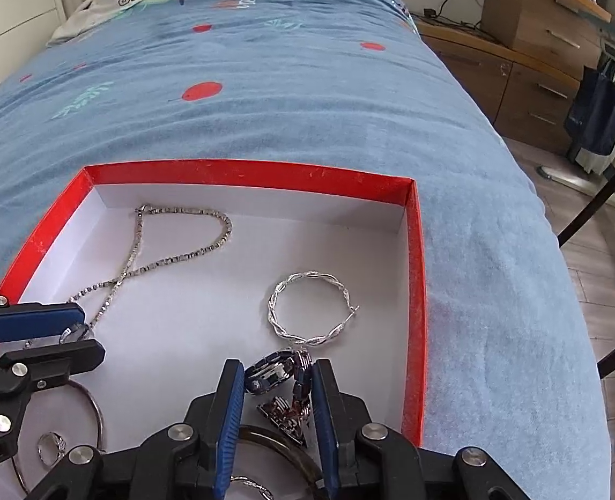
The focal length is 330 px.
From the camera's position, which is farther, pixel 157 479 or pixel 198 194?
pixel 198 194

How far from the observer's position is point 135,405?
0.120 meters

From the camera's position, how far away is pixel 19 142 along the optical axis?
0.943ft

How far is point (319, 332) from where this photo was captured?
143 mm

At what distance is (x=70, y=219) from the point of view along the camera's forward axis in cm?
17.0

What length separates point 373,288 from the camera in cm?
15.5

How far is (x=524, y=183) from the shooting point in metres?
0.257

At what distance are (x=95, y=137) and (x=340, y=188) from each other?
0.262 m

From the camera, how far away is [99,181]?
0.184 meters

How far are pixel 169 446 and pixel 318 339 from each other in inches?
3.33

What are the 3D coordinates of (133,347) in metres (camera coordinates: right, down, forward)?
(-0.084, 0.046, 0.138)

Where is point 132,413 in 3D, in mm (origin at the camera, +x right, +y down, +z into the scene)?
(-77, 71, 118)

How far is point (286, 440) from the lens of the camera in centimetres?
11.0

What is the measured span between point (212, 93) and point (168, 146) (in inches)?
4.30

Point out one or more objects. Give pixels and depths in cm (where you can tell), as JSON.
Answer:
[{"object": "dark metal link bracelet", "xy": [271, 377]}, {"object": "white floor", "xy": [226, 312], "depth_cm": 15.1}, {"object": "twisted hoop", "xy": [309, 310]}]

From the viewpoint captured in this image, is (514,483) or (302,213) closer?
(514,483)

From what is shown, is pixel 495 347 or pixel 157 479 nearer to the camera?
pixel 157 479
